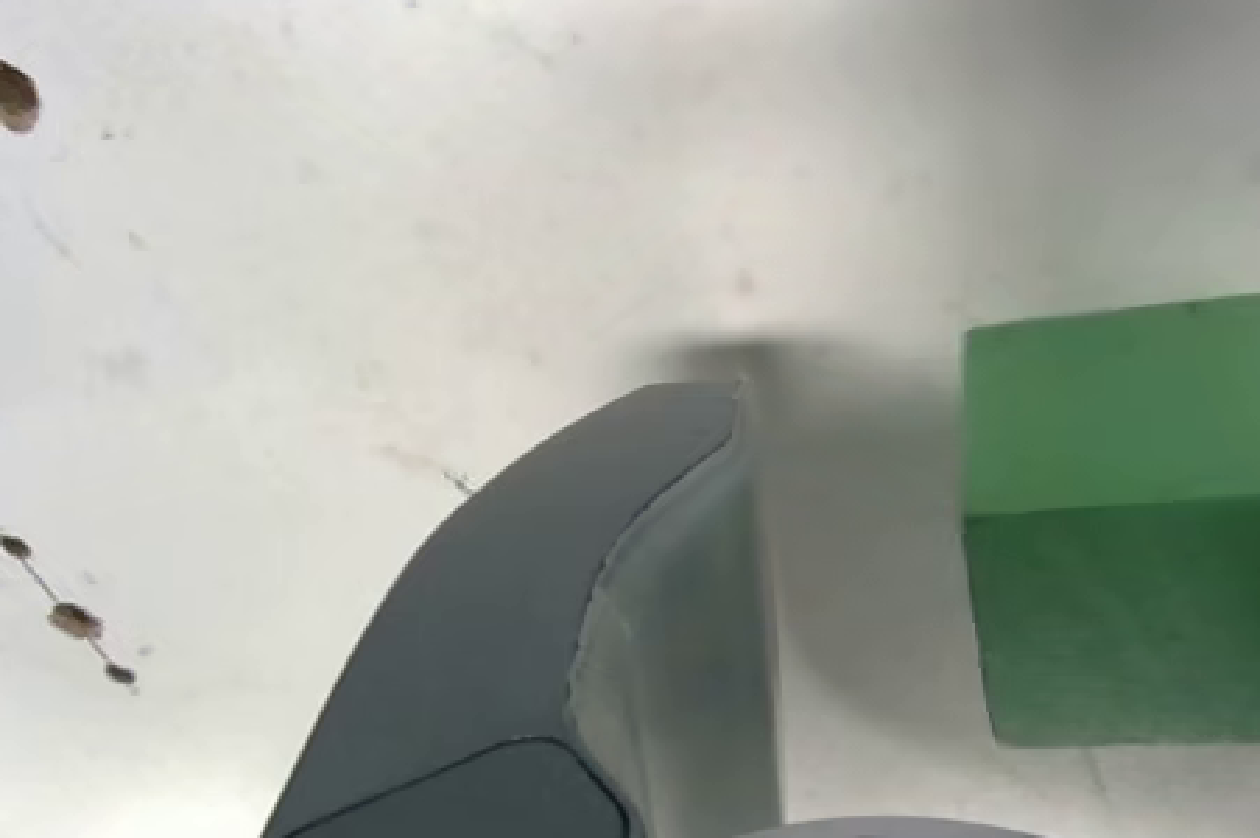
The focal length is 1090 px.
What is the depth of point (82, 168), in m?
0.15
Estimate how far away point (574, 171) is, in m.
0.14
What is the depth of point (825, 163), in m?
0.14
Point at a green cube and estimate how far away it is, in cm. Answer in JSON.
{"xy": [1160, 473], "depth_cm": 11.6}
